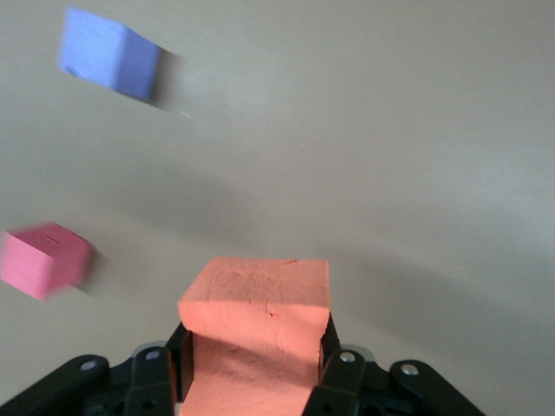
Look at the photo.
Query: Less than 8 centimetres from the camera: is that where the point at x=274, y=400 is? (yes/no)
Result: no
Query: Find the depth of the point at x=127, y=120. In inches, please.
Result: 15.1 inches
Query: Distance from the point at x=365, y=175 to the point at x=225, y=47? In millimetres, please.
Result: 197 millimetres
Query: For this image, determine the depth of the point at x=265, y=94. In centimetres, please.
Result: 34.7 centimetres
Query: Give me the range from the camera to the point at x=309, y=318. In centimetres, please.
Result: 12.9 centimetres
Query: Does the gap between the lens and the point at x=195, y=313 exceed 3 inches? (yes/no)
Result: yes
